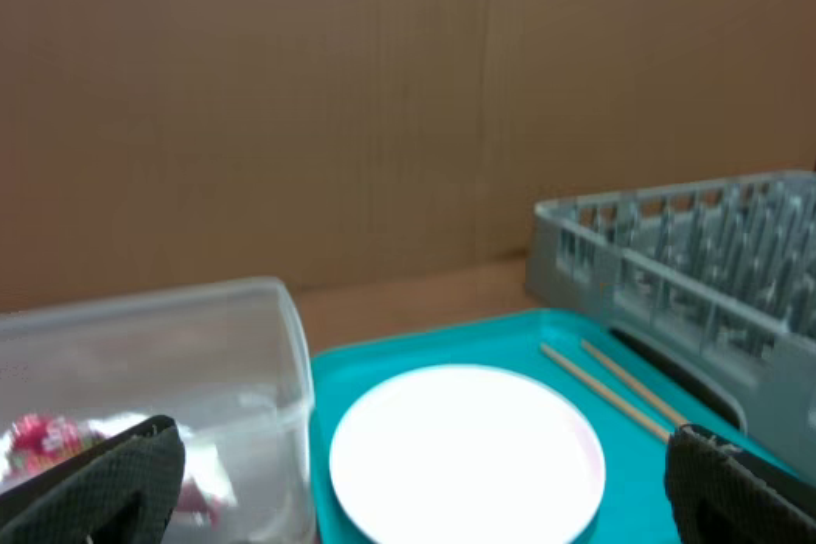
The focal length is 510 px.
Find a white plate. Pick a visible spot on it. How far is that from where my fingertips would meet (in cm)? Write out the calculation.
Where the fingertips would meet: pixel (422, 444), depth ≈ 9.5 cm
White plate: pixel (468, 460), depth ≈ 36.3 cm
Forward = object depth - fingertip depth = 36.3 - 9.5 = 26.8 cm
Right of the fingertips ≈ 3.1 cm
Down from the fingertips ≈ 10.7 cm
Straight-line distance = √(forward² + right² + down²) = √(26.8² + 3.1² + 10.7²) = 29.0 cm
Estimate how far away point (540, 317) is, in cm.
53.6
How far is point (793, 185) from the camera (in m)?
0.740
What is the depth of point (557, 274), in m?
0.571
